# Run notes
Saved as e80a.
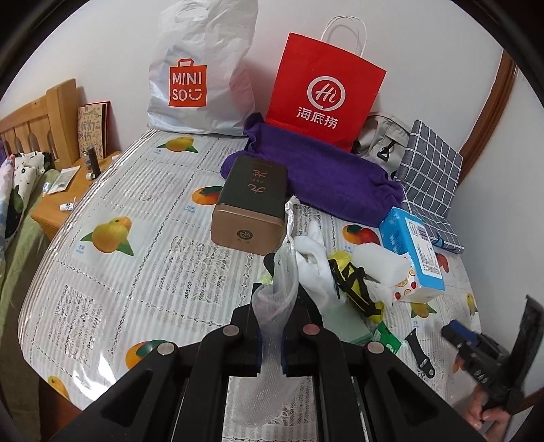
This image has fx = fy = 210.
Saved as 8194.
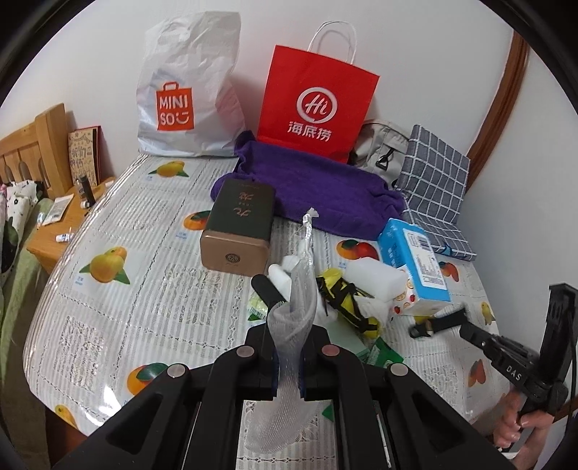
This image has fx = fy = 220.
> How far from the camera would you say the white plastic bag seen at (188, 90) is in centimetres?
29 cm
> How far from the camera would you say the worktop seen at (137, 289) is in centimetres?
23 cm
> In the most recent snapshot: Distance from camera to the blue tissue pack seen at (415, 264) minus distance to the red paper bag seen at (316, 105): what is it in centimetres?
-10 cm
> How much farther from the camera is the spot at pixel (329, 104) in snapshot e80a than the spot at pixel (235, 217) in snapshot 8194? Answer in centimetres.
13 cm
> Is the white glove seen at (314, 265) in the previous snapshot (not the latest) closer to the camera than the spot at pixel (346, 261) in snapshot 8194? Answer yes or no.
yes
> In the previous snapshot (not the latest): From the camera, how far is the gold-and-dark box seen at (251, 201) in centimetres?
23 cm
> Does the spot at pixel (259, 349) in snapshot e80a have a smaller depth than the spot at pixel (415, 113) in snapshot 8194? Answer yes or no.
yes
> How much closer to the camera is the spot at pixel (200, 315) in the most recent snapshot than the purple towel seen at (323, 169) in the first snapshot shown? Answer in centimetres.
20 cm
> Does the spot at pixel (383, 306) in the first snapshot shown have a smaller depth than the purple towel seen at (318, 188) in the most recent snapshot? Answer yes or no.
yes
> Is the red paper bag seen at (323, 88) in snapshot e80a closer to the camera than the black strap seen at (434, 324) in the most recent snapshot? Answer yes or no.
no
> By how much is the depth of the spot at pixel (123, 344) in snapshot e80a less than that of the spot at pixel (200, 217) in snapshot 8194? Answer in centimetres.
17 cm
